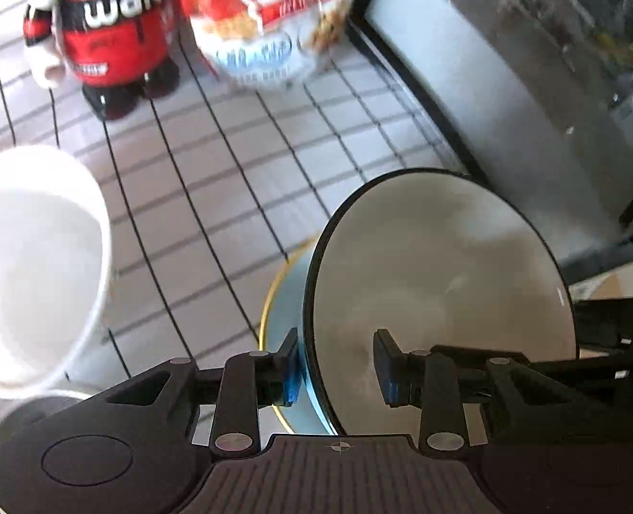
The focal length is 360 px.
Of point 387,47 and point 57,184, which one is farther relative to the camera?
point 387,47

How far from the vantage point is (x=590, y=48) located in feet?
0.543

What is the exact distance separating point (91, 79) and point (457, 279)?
0.293 m

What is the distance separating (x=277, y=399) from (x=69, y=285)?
0.213 meters

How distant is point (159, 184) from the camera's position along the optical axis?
263mm

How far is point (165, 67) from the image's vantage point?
10.61 inches

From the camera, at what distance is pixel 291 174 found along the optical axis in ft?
0.962

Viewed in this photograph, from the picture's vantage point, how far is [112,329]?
0.732ft

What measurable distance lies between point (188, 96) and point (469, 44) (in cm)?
25.5

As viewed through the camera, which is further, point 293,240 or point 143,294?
point 293,240

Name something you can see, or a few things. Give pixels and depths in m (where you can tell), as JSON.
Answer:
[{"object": "white ceramic bowl", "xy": [26, 261]}, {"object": "red cereal bag", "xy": [271, 2], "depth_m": 0.212}]

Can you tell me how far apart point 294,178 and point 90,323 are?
19.4 cm

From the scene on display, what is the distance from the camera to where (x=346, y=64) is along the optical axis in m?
0.351

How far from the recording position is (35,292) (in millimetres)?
212

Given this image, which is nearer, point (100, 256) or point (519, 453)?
point (519, 453)

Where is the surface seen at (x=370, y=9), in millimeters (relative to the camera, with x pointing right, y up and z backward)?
(55, 269, -321)

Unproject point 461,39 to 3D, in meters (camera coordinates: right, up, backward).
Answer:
(0.124, 0.191, -0.255)

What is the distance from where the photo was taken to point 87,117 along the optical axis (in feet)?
0.860
